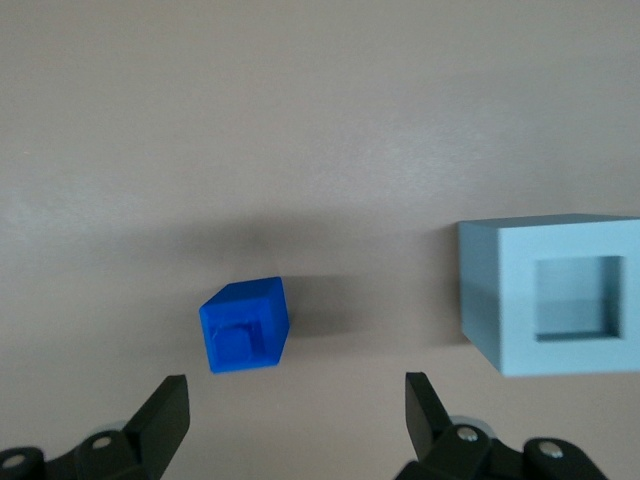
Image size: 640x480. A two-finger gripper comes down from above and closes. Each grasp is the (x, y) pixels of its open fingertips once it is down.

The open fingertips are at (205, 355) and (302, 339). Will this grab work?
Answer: Yes

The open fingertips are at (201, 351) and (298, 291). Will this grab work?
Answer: Yes

